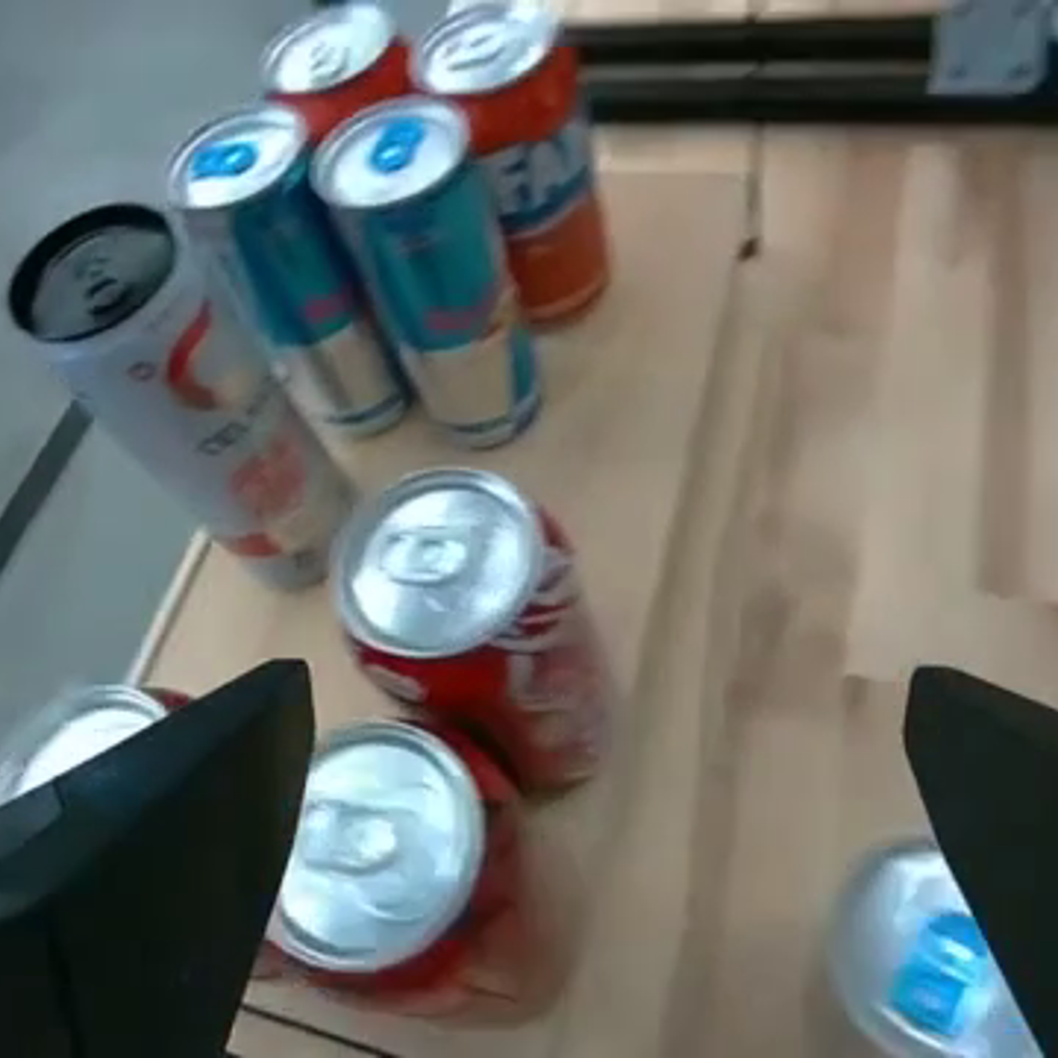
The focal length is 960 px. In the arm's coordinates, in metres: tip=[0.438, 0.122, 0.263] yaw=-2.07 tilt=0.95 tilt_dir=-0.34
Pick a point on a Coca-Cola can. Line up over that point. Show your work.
Coca-Cola can: pixel (468, 627)
Where the gripper would land: (724, 1012)
Gap right in the picture ≈ -0.046 m
Gap up in the picture ≈ 0.064 m
Picture right, in the arm's axes = (cos(yaw), sin(yaw)) = (cos(-2.07), sin(-2.07)) = (-0.479, -0.878)
Picture up, in the arm's axes = (-sin(yaw), cos(yaw)) = (0.878, -0.479)
Move = gap right × picture right + gap up × picture up = -0.046 × (-0.479, -0.878) + 0.064 × (0.878, -0.479) = (0.078, 0.010) m
Target = tip + move = (0.438, 0.122) + (0.078, 0.010) = (0.516, 0.132) m
Length of the move = √(0.078² + 0.010²) = 0.079 m
Lined up to begin with (within 0.02 m)? 0.079 ≥ 0.02, so no
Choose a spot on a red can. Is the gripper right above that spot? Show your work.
Red can: pixel (336, 72)
Where the gripper would land: (724, 1012)
Gap right in the picture ≈ -0.103 m
Gap up in the picture ≈ 0.302 m
Picture right, in the arm's axes = (cos(yaw), sin(yaw)) = (cos(-2.07), sin(-2.07)) = (-0.479, -0.878)
Picture up, in the arm's axes = (-sin(yaw), cos(yaw)) = (0.878, -0.479)
Move = gap right × picture right + gap up × picture up = -0.103 × (-0.479, -0.878) + 0.302 × (0.878, -0.479) = (0.314, -0.054) m
Target = tip + move = (0.438, 0.122) + (0.314, -0.054) = (0.752, 0.068) m
Length of the move = √(0.314² + (-0.054)²) = 0.319 m
Lined up (within 0.02 m)? 0.319 ≥ 0.02, so no
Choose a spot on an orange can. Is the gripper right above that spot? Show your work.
Orange can: pixel (495, 60)
Where the gripper would land: (724, 1012)
Gap right in the picture ≈ -0.041 m
Gap up in the picture ≈ 0.289 m
Picture right, in the arm's axes = (cos(yaw), sin(yaw)) = (cos(-2.07), sin(-2.07)) = (-0.479, -0.878)
Picture up, in the arm's axes = (-sin(yaw), cos(yaw)) = (0.878, -0.479)
Move = gap right × picture right + gap up × picture up = -0.041 × (-0.479, -0.878) + 0.289 × (0.878, -0.479) = (0.273, -0.102) m
Target = tip + move = (0.438, 0.122) + (0.273, -0.102) = (0.711, 0.020) m
Length of the move = √(0.273² + (-0.102)²) = 0.291 m
Lined up (within 0.02 m)? 0.291 ≥ 0.02, so no
